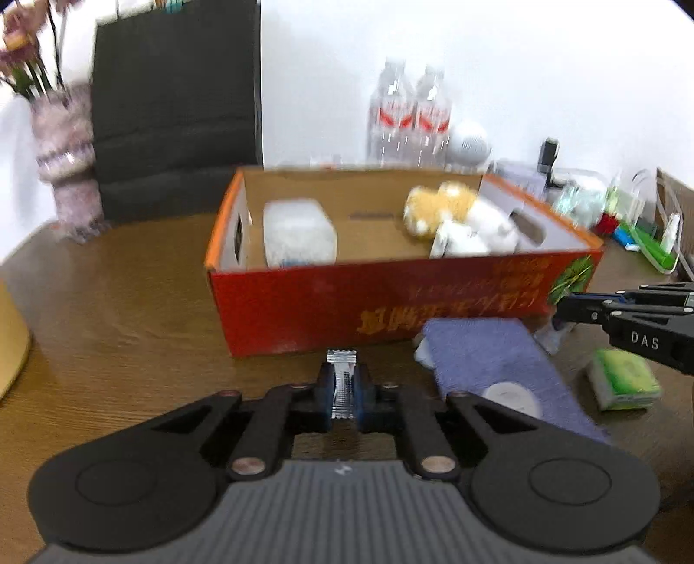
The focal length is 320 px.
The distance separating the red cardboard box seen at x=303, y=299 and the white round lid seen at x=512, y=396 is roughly 138 millimetres.
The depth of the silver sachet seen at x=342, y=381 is 130 millimetres.
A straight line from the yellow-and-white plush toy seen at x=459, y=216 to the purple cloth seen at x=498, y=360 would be 192 millimetres long.
